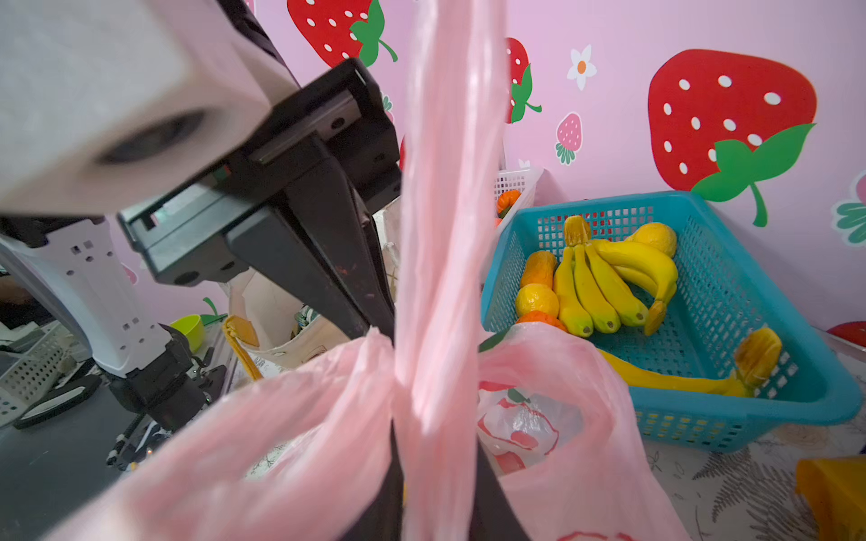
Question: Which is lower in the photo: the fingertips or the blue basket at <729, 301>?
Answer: The fingertips.

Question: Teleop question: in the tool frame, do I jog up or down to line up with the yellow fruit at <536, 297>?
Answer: Down.

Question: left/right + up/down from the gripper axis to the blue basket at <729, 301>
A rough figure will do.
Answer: 12 inches to the right, 3 inches down.

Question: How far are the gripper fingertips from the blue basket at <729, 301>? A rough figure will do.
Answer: Around 15 inches.

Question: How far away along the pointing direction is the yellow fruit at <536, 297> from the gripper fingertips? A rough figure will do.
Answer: Around 11 inches.

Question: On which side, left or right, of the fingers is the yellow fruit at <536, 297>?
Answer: Right.

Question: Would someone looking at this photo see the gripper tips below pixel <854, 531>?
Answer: No.

